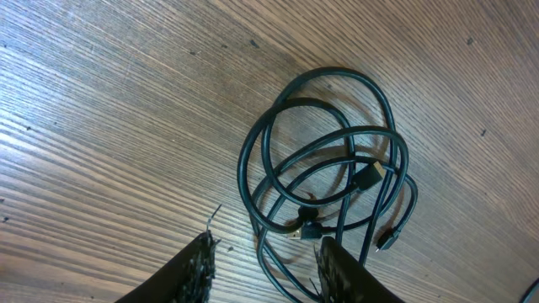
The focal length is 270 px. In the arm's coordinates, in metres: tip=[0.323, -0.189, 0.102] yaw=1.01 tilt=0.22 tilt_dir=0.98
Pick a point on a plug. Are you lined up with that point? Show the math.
Plug: pixel (390, 236)
Where the gripper would land: (234, 129)
Gap right in the image ≈ 0.151 m
Gap up in the image ≈ -0.125 m
Image right, in the arm's axes = (cos(yaw), sin(yaw)) = (cos(1.01), sin(1.01)) = (0.532, 0.847)
Image up, in the arm's axes = (-sin(yaw), cos(yaw)) = (-0.847, 0.532)
Move = gap right × image right + gap up × image up = 0.151 × (0.532, 0.847) + (-0.125) × (-0.847, 0.532) = (0.186, 0.061) m
New position = tip + move = (0.323, -0.189) + (0.186, 0.061) = (0.509, -0.128) m
Distance to move = √(0.186² + 0.061²) = 0.196 m
Lined up (within 0.02 m)? 0.196 ≥ 0.02, so no
